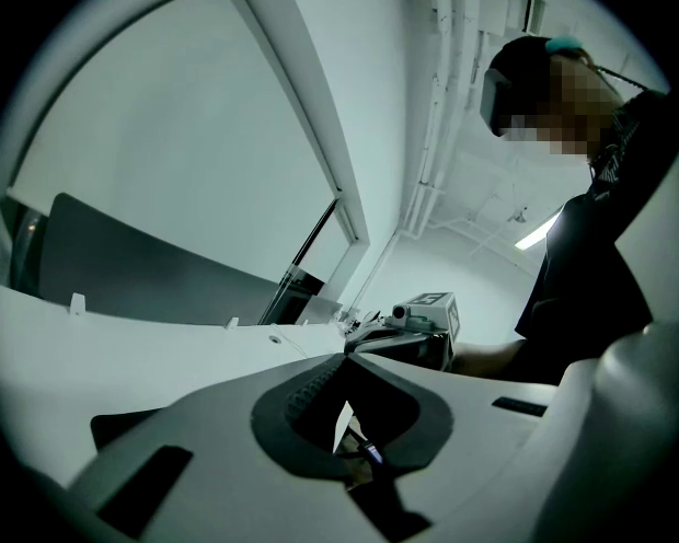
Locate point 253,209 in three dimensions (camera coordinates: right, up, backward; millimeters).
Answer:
(-375, 270, -655)

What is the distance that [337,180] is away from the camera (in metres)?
1.033

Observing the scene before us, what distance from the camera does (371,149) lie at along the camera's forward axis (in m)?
0.920

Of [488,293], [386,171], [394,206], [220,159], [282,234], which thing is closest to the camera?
[220,159]

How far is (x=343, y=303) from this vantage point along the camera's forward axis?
2.064 meters

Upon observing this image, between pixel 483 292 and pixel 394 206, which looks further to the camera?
pixel 483 292

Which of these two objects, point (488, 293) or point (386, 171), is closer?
point (386, 171)

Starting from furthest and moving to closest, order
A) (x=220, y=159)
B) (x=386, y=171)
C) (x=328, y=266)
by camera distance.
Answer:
(x=328, y=266)
(x=386, y=171)
(x=220, y=159)

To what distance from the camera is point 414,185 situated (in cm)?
183.2

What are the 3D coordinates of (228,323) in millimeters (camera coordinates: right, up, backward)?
(-443, -206, -574)

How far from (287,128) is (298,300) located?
1.367m

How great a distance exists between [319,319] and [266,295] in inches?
29.58

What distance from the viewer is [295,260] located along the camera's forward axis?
1.090 metres

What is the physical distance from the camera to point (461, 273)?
8.768ft

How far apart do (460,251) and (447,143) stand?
226.5cm

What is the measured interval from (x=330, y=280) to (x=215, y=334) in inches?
56.14

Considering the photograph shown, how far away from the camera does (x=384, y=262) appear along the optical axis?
116.98 inches

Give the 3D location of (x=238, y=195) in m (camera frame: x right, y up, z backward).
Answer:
(-0.398, 0.299, -0.562)

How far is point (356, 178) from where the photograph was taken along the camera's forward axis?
0.948 meters

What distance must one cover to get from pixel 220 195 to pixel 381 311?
281.7cm

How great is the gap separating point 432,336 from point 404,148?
6.251ft

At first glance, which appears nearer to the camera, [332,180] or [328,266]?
[332,180]

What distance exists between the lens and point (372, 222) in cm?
159.6
